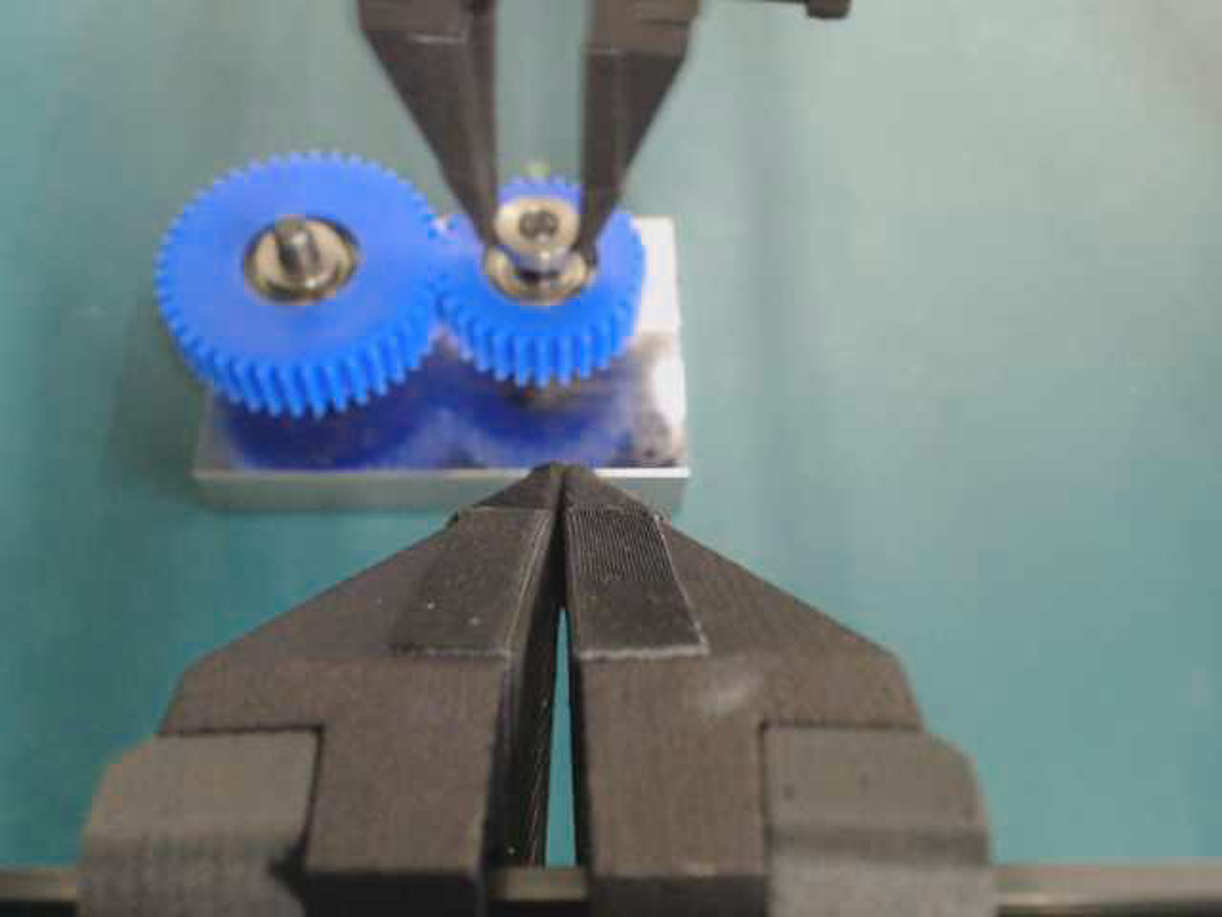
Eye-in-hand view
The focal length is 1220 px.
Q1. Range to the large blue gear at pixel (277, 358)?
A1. About 33.0 centimeters.

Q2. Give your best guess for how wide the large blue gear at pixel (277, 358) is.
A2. Close to 7.8 centimeters.

